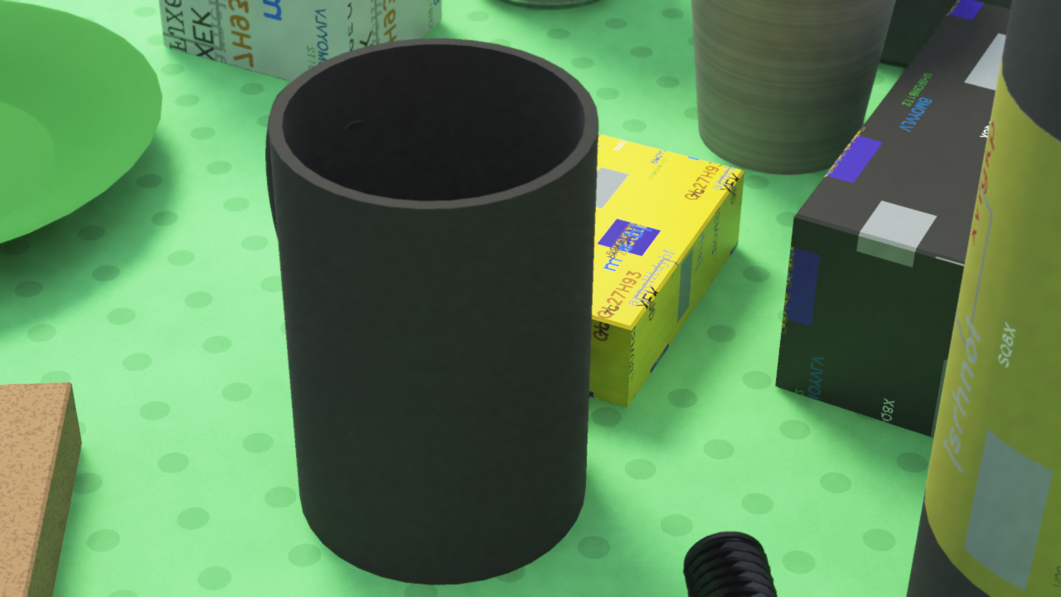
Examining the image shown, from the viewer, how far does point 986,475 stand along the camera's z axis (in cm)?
39.0

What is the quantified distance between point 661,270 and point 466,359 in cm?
11.2

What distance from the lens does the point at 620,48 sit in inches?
26.61

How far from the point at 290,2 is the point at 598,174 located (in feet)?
0.463

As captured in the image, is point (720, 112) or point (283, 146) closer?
point (283, 146)

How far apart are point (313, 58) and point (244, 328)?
0.445 feet

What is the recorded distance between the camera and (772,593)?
0.426 metres

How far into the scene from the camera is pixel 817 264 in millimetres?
493

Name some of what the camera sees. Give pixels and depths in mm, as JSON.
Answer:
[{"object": "mug", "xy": [437, 302], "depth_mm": 410}]

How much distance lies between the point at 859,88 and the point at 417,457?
0.757ft

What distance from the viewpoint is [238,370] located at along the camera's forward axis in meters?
0.527

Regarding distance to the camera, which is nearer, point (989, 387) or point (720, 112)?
point (989, 387)

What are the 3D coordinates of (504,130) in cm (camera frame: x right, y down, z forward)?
(-0.6, -4.1, 46.2)

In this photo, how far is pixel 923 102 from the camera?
1.753 ft

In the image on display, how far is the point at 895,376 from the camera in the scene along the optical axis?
500 mm

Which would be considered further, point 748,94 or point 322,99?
point 748,94

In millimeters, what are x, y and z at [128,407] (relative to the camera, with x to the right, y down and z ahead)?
(-109, 29, 513)

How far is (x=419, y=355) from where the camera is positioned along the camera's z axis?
0.418 meters
